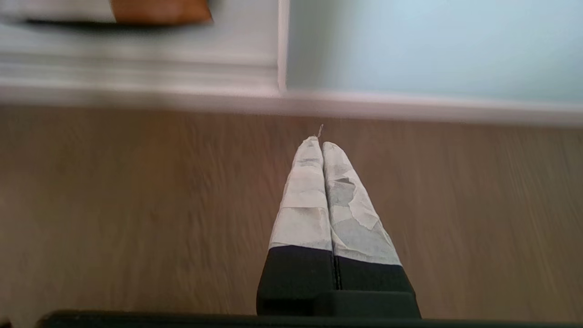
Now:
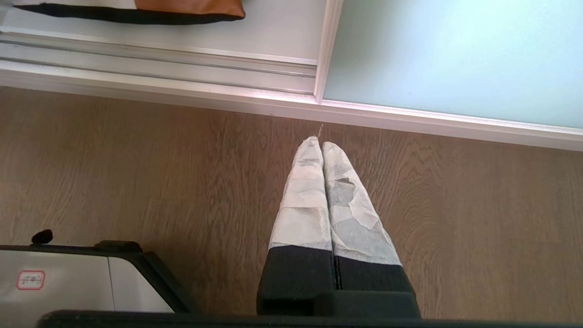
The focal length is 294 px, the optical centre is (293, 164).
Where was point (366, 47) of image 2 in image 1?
[316, 36]
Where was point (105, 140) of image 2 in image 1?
[86, 145]
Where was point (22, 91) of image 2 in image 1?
[2, 105]
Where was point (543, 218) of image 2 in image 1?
[488, 184]
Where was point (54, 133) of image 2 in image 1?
[34, 141]
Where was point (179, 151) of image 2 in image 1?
[158, 150]
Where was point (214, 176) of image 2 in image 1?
[192, 170]
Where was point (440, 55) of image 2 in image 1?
[376, 39]
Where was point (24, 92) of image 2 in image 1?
[4, 105]
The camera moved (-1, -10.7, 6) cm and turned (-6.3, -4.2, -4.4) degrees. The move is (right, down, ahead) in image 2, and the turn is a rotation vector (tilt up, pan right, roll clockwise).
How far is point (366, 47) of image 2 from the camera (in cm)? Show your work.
In image 1: (316, 36)
Lens distortion: small
Corrected for the turn = (316, 36) rotated by (6.3, 4.2, 4.4) degrees = (352, -3)
Disparity in y = -3 - 47 = -50 px
Pixels from centre = -3 - 164 = -167 px
Depth = (focal length · move down - pixels from centre · move ahead) / disparity = (294 · (-10.7) - (-167) · 6) / (-50) = (-3145.8 - (-1002)) / (-50) = -2143.8 / (-50) = 42.9 cm
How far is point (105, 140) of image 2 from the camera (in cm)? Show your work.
In image 1: (86, 145)
Lens distortion: small
Corrected for the turn = (86, 145) rotated by (6.3, 4.2, 4.4) degrees = (117, 99)
Disparity in y = 99 - 140 = -41 px
Pixels from centre = 99 - 164 = -65 px
Depth = (focal length · move down - pixels from centre · move ahead) / disparity = (294 · (-10.7) - (-65) · 6) / (-41) = (-3145.8 - (-390)) / (-41) = -2755.8 / (-41) = 67.2 cm
